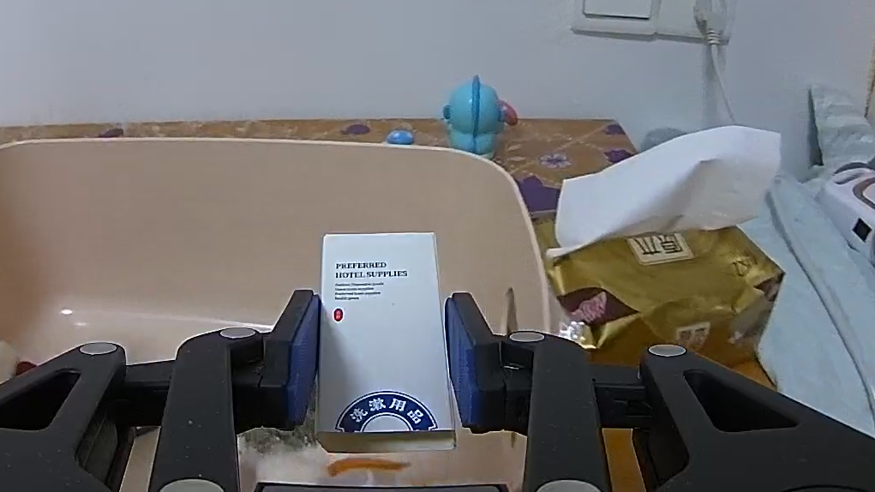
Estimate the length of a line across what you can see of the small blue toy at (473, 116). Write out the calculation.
Physical size ≈ 5.0 cm
Opposite edges: (448, 99), (497, 133)
Size in pixels = √((497 − 448)² + (133 − 99)²) = 60 px
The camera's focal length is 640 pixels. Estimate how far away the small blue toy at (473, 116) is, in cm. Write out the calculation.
Depth = focal length × physical size ÷ size in pixels = 640 × 5.0 ÷ 60 = 53.3 cm
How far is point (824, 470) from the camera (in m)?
0.05
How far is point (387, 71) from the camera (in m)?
0.61
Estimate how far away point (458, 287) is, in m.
0.32
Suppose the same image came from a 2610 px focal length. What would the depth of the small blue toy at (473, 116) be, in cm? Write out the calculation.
Depth = focal length × physical size ÷ size in pixels = 2610 × 5.0 ÷ 60 = 217.5 cm
